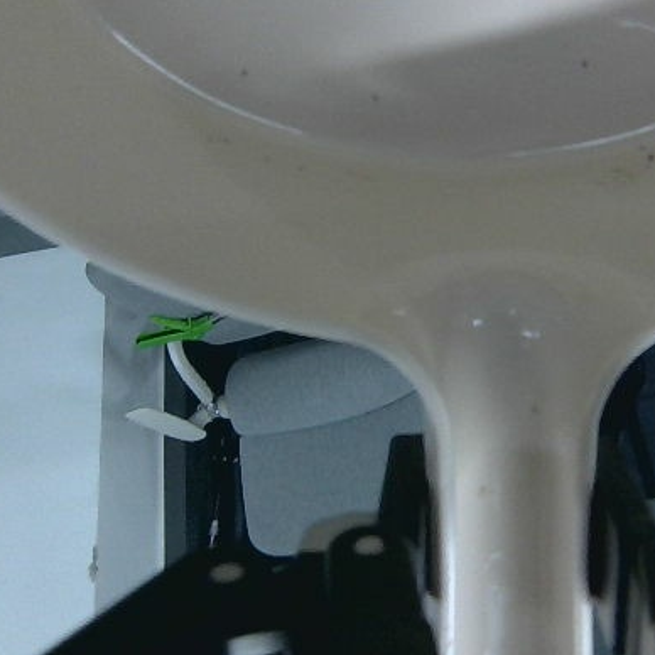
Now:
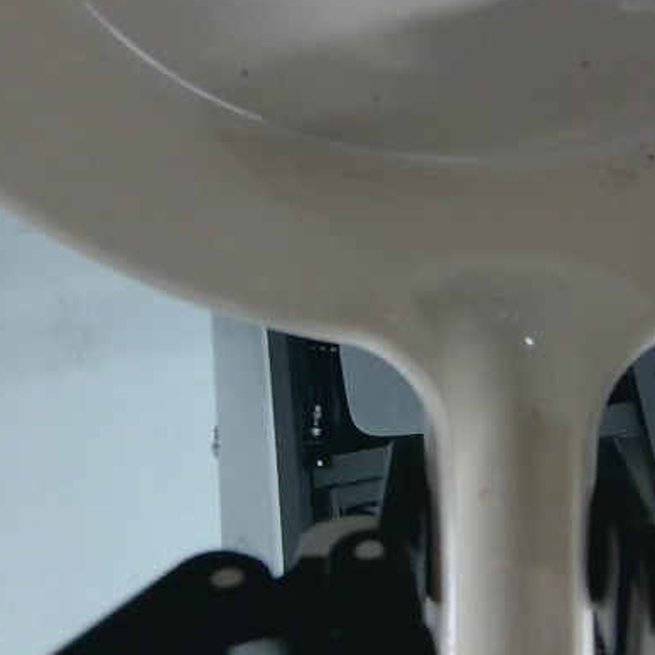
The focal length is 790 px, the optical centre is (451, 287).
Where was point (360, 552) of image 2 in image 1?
on the gripper
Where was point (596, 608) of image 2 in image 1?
moved
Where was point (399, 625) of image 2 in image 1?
on the gripper
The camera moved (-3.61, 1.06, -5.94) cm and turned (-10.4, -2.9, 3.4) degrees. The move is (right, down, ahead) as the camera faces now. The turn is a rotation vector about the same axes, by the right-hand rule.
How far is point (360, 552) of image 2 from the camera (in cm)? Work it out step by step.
In image 1: it moves with the camera, so can't triangulate
Estimated depth ≈ 10.7 cm
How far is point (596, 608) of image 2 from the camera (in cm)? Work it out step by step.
In image 1: it moved, so can't triangulate
Estimated depth ≈ 13.4 cm
